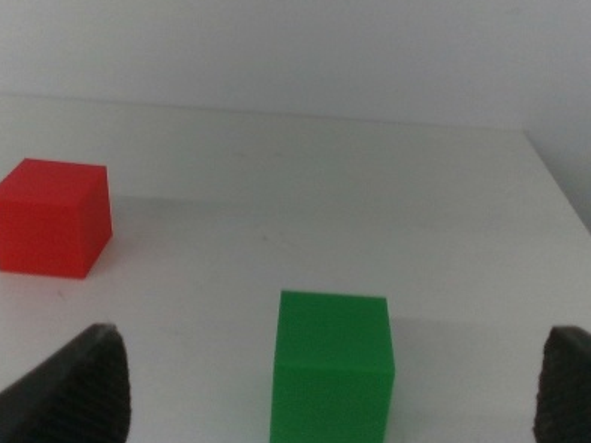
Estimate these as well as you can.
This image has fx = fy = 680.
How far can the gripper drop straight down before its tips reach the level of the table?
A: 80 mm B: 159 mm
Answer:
B
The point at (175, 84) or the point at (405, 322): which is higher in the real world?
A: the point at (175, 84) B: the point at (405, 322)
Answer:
A
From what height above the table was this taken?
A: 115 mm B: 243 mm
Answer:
B
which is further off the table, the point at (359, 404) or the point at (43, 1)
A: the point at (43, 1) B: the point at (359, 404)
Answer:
A
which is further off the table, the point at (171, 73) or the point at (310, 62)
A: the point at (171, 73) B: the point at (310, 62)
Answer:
B
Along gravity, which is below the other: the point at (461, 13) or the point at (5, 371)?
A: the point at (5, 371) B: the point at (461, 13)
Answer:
A
